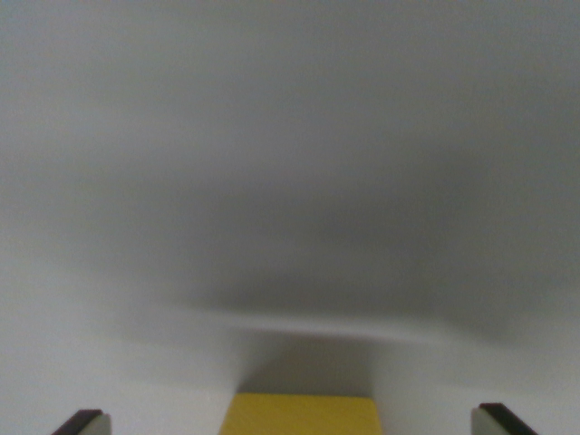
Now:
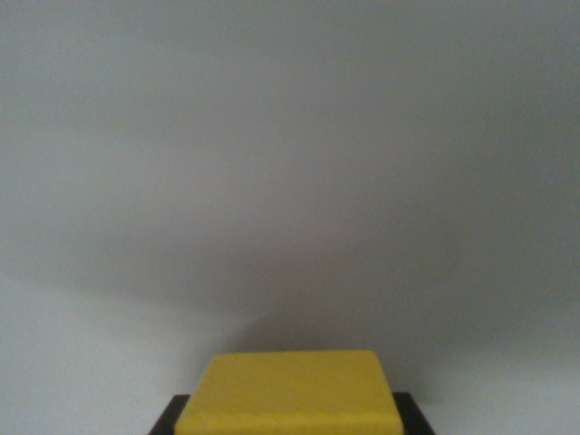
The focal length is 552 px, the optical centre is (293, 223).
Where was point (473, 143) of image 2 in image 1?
[429, 218]
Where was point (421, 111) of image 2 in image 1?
[383, 190]
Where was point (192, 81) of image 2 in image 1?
[182, 161]
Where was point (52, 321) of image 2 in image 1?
[55, 371]
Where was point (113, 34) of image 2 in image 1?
[112, 120]
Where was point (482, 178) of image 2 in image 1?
[437, 248]
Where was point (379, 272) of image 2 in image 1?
[346, 330]
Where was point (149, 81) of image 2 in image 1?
[144, 161]
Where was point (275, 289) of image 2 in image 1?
[254, 344]
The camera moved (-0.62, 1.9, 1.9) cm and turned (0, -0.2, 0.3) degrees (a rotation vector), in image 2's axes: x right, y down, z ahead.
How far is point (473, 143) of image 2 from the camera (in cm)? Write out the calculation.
In image 1: (429, 218)
Lens distortion: small
Corrected for the turn = (429, 218) rotated by (0, 0.2, -0.3) degrees = (431, 217)
Shift in y = 217 - 143 = 74 px
Pixels from centre = 217 - 223 = -6 px
Depth = (focal length · move down - pixels from centre · move ahead) / shift = (552 · 1.9 - (-6) · 1.9) / 74 = (1048.8 - (-11.4)) / 74 = 1060.2 / 74 = 14.3 cm
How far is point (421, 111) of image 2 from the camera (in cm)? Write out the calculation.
In image 1: (383, 190)
Lens distortion: small
Corrected for the turn = (383, 190) rotated by (0, 0.2, -0.3) degrees = (385, 190)
Shift in y = 190 - 111 = 79 px
Pixels from centre = 190 - 223 = -33 px
Depth = (focal length · move down - pixels from centre · move ahead) / shift = (552 · 1.9 - (-33) · 1.9) / 79 = (1048.8 - (-62.7)) / 79 = 1111.5 / 79 = 14.1 cm
